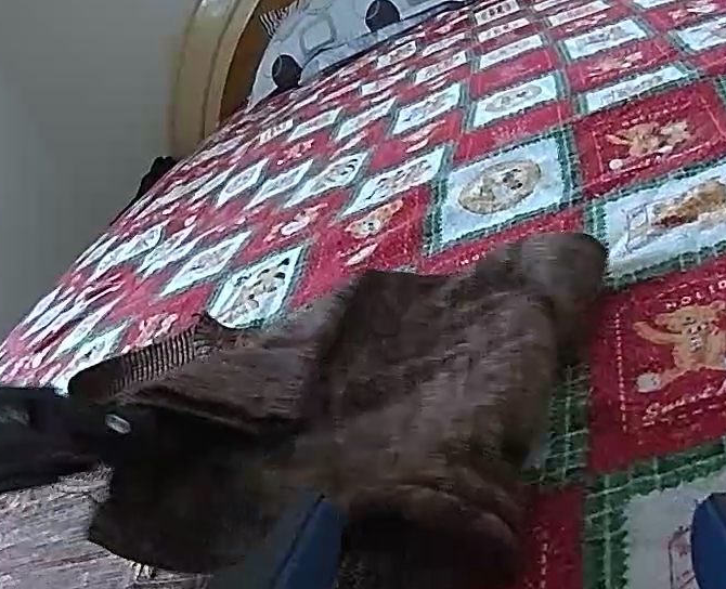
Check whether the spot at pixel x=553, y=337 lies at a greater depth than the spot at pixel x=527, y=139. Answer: no
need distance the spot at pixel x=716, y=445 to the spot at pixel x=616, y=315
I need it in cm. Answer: 8.3 cm
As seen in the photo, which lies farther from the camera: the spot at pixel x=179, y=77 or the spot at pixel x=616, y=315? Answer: the spot at pixel x=179, y=77
